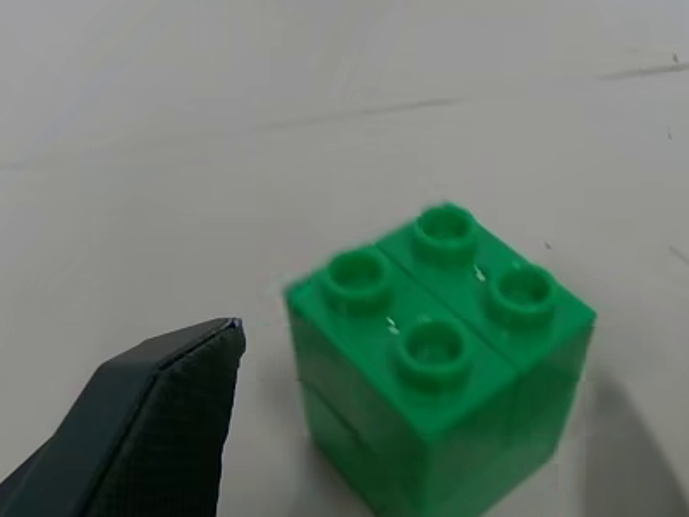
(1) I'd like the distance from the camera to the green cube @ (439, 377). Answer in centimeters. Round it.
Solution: 8 centimetres
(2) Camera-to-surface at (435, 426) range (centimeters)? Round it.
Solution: 8 centimetres
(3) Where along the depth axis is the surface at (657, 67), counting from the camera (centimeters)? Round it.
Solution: 20 centimetres
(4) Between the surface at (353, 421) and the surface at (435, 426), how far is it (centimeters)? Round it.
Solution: 2 centimetres
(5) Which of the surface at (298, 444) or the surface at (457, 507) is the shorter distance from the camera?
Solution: the surface at (457, 507)
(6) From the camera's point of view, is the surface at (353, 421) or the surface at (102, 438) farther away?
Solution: the surface at (353, 421)
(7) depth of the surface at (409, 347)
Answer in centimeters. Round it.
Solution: 9 centimetres
